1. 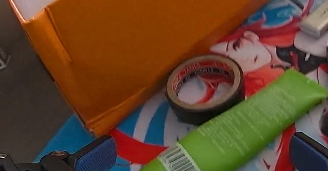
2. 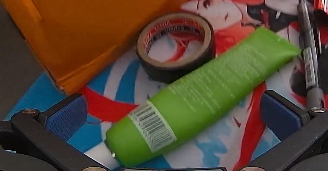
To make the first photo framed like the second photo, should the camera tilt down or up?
Down.
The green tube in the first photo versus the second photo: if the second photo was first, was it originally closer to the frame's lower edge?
No.
